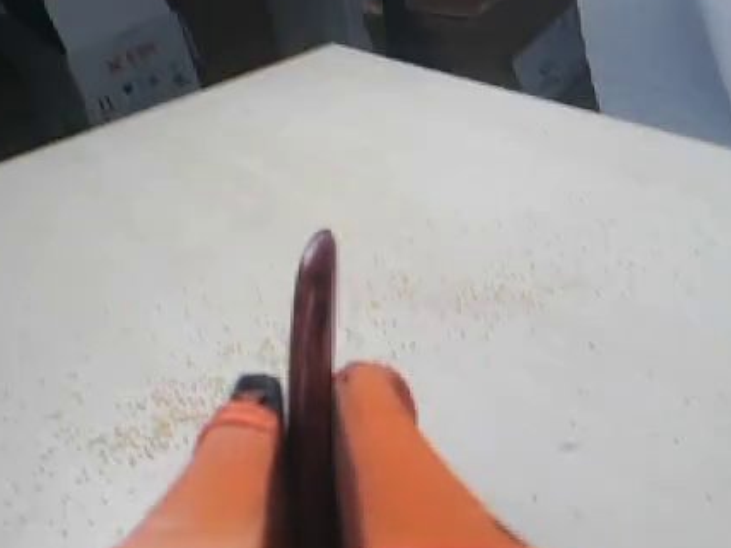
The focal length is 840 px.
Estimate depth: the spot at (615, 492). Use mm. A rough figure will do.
Approx. 288 mm
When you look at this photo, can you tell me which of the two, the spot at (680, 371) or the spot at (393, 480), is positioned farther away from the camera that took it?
The spot at (680, 371)
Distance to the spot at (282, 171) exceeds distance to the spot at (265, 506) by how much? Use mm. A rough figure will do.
Approx. 458 mm
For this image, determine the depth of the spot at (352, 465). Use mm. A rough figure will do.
Approx. 90 mm
